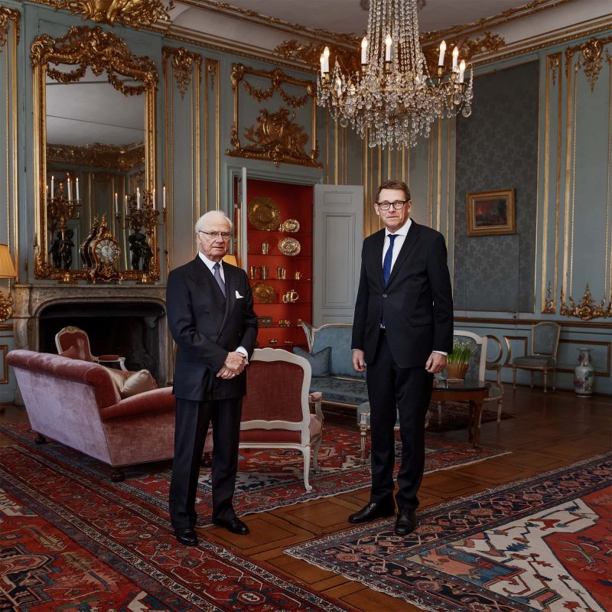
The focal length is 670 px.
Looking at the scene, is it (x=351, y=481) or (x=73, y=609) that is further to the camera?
(x=351, y=481)

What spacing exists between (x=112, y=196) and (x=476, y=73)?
4552mm

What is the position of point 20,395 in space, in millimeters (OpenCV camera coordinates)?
(-2629, 820, 6129)

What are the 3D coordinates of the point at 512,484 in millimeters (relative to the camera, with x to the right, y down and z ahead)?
(1159, 1001, 3730)

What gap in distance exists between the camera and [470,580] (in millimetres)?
2445

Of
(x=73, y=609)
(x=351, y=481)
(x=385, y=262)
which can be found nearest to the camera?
(x=73, y=609)

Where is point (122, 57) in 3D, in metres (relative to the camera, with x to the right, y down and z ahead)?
(-1.83, -2.49, 6.67)

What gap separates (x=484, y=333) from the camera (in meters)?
7.94

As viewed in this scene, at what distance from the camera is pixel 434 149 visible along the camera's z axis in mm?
8383

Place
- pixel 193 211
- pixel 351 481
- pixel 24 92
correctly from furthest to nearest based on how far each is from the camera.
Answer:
pixel 193 211, pixel 24 92, pixel 351 481

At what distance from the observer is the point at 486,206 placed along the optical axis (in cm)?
789

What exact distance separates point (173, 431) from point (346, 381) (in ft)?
6.21

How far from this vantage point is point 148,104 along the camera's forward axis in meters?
6.91

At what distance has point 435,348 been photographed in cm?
281

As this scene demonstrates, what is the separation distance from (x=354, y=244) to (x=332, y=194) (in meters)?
0.66

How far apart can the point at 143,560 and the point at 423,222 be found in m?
6.68

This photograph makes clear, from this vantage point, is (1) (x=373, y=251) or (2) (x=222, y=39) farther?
(2) (x=222, y=39)

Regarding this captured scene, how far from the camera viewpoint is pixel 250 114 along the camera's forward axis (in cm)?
787

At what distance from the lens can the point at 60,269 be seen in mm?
6336

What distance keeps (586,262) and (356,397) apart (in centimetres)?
358

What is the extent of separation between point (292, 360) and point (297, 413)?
0.95ft

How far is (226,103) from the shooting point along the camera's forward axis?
7.67 m

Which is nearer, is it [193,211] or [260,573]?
[260,573]
